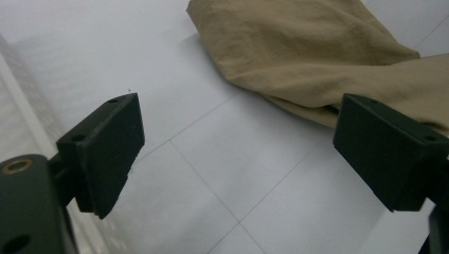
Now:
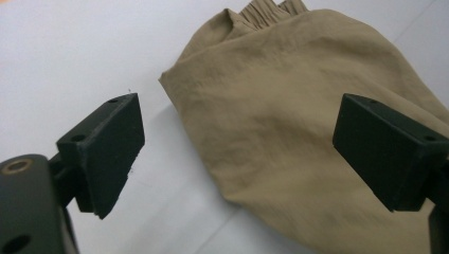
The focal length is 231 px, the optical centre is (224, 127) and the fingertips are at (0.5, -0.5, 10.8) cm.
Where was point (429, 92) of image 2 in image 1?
[372, 16]
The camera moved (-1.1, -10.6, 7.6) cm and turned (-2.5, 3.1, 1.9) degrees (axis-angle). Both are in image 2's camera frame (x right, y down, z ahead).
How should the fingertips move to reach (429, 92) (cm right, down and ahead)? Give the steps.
Same point in image 1: (372, 16)
Lens distortion: small
Corrected for the turn = (372, 16) rotated by (2.5, -3.1, -1.9) degrees = (354, 3)
Parallax in y = 3 - 92 = -89 px
Pixels from centre = 3 - 127 = -124 px
Depth = (focal length * move down - pixels from centre * move ahead) / parallax = (231 * (-10.6) - (-124) * 7.6) / (-89) = (-2448.6 - (-942.4)) / (-89) = -1506.2 / (-89) = 16.9 cm
Right of the camera: about 15.2 cm
Down from the camera: about -2.6 cm
Offset = (right, down, depth) - fingertips = (15.2, -2.6, 16.9) - (0.5, -0.5, 10.8) = (14.7, -2.1, 6.1) cm
Between the fingers? no
